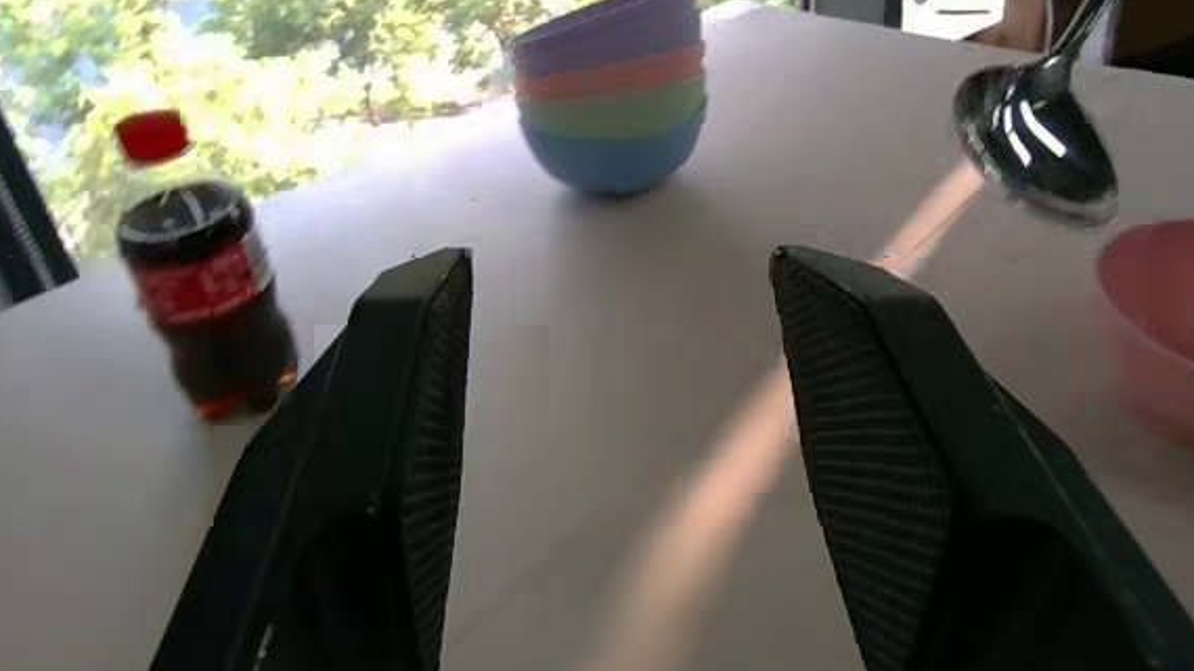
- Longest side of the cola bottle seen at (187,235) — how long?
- 5.1in
